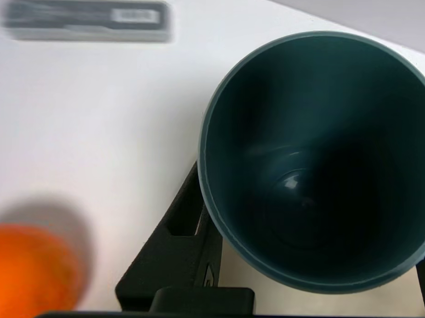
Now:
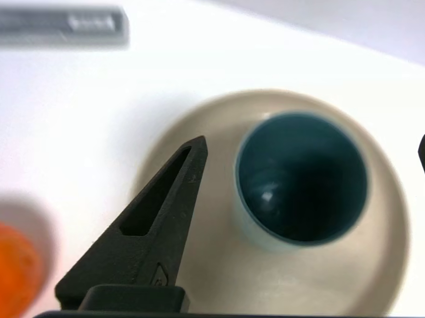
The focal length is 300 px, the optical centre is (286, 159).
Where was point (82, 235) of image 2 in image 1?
[119, 241]
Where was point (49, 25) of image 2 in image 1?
[93, 16]
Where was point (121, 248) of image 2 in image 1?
on the gripper
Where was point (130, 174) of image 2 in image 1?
[170, 178]
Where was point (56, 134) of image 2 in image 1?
[96, 132]
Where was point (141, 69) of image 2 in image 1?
[183, 65]
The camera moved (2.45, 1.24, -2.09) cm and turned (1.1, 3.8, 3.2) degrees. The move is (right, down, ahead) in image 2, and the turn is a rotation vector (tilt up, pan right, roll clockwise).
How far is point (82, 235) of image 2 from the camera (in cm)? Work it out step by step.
In image 1: (119, 241)
Lens distortion: small
Corrected for the turn = (119, 241) rotated by (-1.1, -3.8, -3.2) degrees = (96, 261)
Shift in y = 261 - 235 = 26 px
Pixels from centre = 261 - 159 = 102 px
Depth = (focal length * move down - pixels from centre * move ahead) / shift = (300 * 1.24 - 102 * (-2.09)) / 26 = (372 - (-213.18)) / 26 = 585.18 / 26 = 22.5 cm
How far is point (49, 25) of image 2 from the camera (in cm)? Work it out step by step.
In image 1: (93, 16)
Lens distortion: small
Corrected for the turn = (93, 16) rotated by (-1.1, -3.8, -3.2) degrees = (57, 28)
Shift in x = 57 - 49 = 8 px, too small to triangulate
Depth by eye: about 28.3 cm
